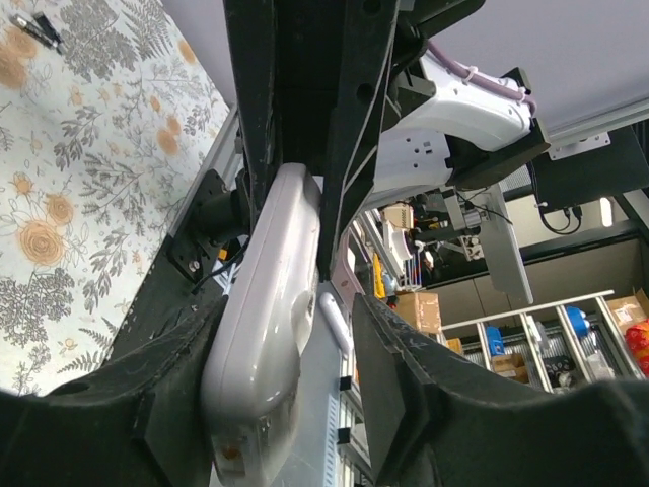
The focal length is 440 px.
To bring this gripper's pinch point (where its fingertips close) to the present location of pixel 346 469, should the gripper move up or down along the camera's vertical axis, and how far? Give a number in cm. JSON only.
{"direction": "down", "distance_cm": 39.5}

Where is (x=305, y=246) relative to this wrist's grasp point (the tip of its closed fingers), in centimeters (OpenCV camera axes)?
(0.3, -1.9, 0.6)

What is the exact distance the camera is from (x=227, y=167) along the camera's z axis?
0.720m

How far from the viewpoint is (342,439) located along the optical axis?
800 millimetres

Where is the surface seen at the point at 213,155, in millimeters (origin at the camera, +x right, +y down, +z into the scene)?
(-178, -140, 691)

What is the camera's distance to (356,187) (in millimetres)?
229

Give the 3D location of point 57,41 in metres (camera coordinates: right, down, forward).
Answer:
(-0.286, -0.216, 0.449)

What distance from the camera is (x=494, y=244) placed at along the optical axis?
1102 mm

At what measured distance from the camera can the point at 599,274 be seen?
14.203ft

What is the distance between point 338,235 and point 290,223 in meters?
0.038

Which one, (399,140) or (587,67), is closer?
(399,140)

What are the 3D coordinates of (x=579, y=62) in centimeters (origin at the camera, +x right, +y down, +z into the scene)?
(42.8, -30.5, 75.3)

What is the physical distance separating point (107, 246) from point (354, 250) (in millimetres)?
811

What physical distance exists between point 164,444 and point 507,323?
4769 mm

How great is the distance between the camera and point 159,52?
0.634 m

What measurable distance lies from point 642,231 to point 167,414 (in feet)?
16.689

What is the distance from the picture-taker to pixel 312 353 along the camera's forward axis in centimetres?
80.9

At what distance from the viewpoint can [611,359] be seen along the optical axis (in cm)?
375.0

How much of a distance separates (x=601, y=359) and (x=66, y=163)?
4352mm

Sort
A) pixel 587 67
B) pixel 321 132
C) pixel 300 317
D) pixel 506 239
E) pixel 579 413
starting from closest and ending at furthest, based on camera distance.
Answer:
pixel 579 413
pixel 300 317
pixel 321 132
pixel 587 67
pixel 506 239

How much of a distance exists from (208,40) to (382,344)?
0.763m

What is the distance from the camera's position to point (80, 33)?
49.2cm

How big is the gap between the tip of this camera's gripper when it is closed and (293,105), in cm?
10.9

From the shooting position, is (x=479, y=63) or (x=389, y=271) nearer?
(x=479, y=63)

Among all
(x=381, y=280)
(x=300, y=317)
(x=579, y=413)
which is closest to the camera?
(x=579, y=413)

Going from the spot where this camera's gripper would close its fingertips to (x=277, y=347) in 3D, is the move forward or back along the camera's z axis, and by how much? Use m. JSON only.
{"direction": "back", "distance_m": 0.036}

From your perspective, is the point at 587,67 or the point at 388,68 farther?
the point at 587,67
